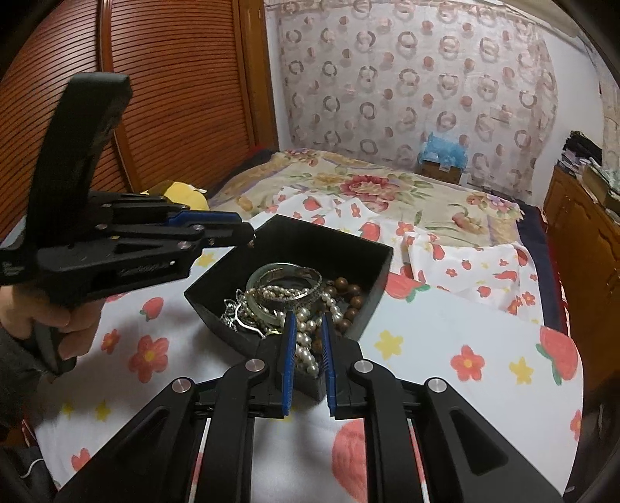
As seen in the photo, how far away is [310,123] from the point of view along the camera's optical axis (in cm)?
192.1

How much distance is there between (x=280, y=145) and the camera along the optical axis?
2193 millimetres

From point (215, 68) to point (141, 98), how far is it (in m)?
0.412

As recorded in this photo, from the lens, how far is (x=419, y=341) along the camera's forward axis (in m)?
0.186

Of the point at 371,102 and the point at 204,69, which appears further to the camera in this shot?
the point at 371,102

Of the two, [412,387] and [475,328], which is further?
[475,328]

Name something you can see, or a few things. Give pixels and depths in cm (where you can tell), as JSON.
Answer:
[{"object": "slatted wooden door", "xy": [174, 97], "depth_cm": 68.5}, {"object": "black open box", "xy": [310, 240], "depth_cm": 23.6}, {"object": "green bangle", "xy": [264, 312]}]

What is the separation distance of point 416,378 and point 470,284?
48.5 centimetres

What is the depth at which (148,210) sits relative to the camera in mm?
142

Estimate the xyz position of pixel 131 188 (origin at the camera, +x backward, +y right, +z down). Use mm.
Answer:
(-690, -672, -275)

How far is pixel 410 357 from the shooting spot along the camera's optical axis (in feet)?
0.578

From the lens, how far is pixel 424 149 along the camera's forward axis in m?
1.575

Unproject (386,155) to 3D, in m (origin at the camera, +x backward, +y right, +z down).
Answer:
(-1.791, 0.649, -0.885)

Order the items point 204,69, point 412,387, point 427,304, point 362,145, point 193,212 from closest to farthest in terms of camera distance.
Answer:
point 412,387
point 193,212
point 427,304
point 204,69
point 362,145

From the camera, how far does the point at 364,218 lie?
0.817 metres

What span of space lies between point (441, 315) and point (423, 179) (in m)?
1.067

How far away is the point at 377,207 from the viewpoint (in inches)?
35.27

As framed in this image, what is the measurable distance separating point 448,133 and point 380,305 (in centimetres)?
186.4
